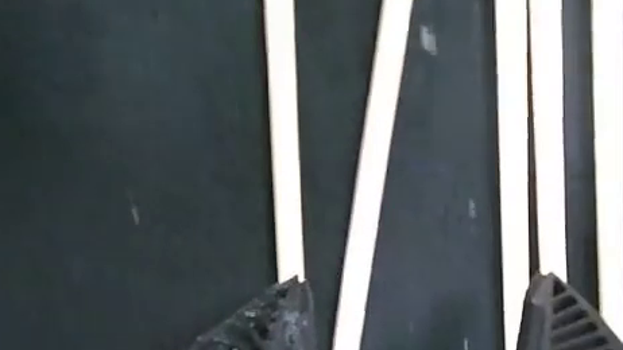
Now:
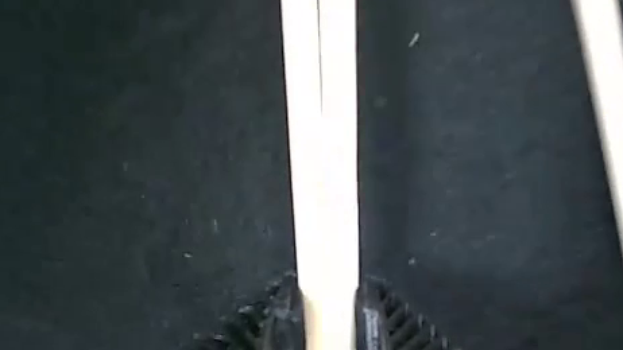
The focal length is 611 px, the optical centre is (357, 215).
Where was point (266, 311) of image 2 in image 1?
on the gripper
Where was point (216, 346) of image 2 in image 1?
on the gripper
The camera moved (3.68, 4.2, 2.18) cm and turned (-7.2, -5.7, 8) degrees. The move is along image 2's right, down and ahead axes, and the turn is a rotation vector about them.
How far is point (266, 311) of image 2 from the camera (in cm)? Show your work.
In image 1: it moves with the camera, so can't triangulate
Depth: about 11.7 cm
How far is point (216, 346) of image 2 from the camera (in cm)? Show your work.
In image 1: it moves with the camera, so can't triangulate
Depth: about 10.6 cm
